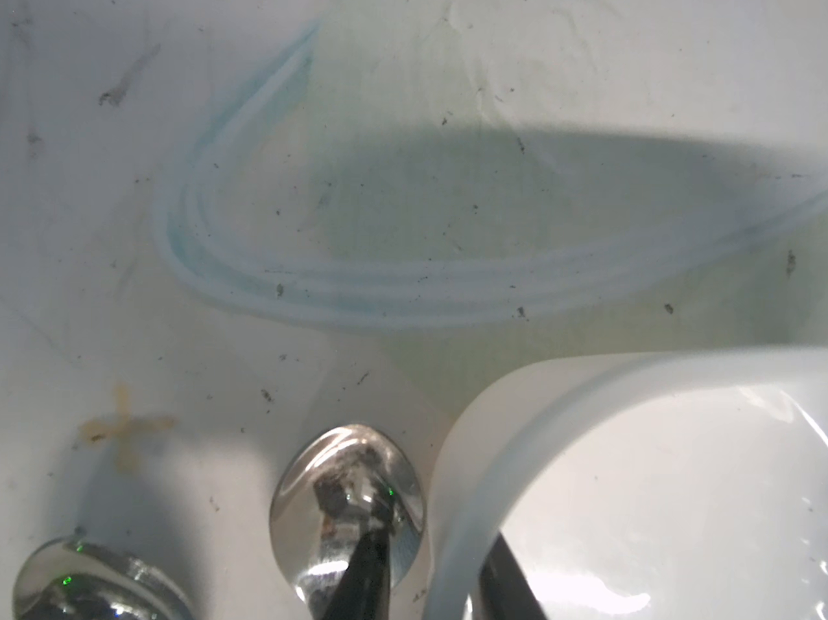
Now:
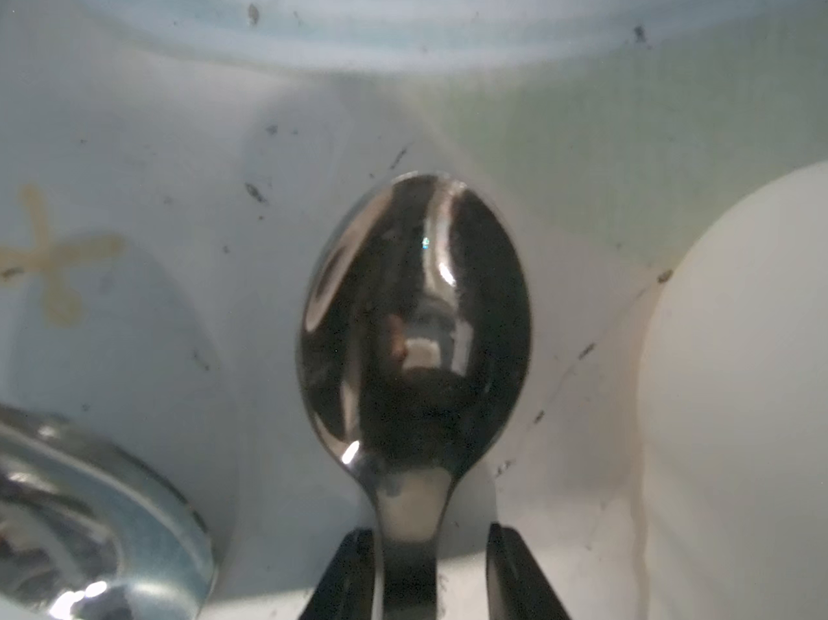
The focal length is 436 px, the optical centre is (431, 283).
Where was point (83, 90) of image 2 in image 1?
[167, 328]
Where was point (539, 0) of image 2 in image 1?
[458, 289]
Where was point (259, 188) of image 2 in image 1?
[269, 392]
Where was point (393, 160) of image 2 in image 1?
[359, 379]
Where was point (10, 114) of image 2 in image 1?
[118, 340]
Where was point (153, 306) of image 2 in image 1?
[187, 465]
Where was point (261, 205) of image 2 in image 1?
[269, 404]
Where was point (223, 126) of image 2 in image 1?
[251, 354]
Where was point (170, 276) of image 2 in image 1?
[202, 446]
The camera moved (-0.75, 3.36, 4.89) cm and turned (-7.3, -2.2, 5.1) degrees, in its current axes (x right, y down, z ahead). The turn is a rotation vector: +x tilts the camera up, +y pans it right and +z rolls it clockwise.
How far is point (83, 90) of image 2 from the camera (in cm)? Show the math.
Same point in image 1: (167, 328)
Lens distortion: small, but non-square pixels can throw off triangulation
Depth ≈ 7.6 cm
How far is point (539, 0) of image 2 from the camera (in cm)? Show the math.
Same point in image 1: (458, 289)
Lens distortion: small, but non-square pixels can throw off triangulation
Depth ≈ 8.1 cm
